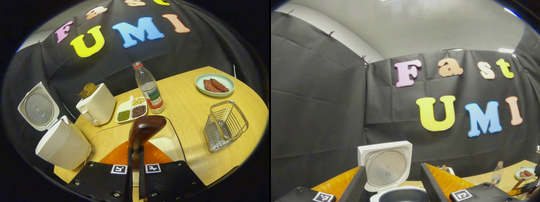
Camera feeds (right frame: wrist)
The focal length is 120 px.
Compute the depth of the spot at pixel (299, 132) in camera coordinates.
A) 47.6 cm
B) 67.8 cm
A)
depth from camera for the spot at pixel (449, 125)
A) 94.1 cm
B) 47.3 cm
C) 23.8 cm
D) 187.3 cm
A)
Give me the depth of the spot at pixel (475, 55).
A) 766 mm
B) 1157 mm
B)
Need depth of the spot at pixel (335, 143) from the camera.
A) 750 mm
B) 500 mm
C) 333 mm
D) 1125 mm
A)
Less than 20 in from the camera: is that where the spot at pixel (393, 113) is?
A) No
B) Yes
A)
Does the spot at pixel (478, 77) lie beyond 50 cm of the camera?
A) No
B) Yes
B)
